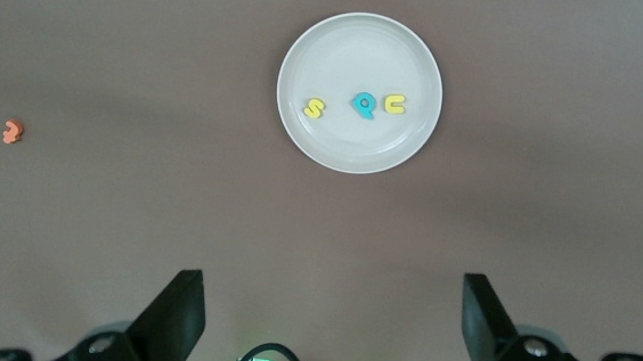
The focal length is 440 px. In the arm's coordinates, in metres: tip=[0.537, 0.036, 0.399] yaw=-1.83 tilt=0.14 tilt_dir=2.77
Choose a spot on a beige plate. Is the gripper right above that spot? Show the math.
Beige plate: pixel (360, 91)
Going straight down, the gripper lands at: (359, 89)
Error right in the image ~ 0.002 m
Error up in the image ~ -0.003 m
Image right, in the arm's axes = (cos(yaw), sin(yaw)) = (cos(-1.83), sin(-1.83)) = (-0.256, -0.967)
Image up, in the arm's axes = (-sin(yaw), cos(yaw)) = (0.967, -0.256)
Move = error right * image right + error up * image up = 0.002 * (-0.256, -0.967) + (-0.003) * (0.967, -0.256) = (-0.003, -0.001) m
New position = tip + move = (0.537, 0.036) + (-0.003, -0.001) = (0.534, 0.035) m
Length of the move = sqrt((-0.003)**2 + (-0.001)**2) = 0.003 m
Lined up (within 0.02 m)? 0.003 < 0.02, so yes
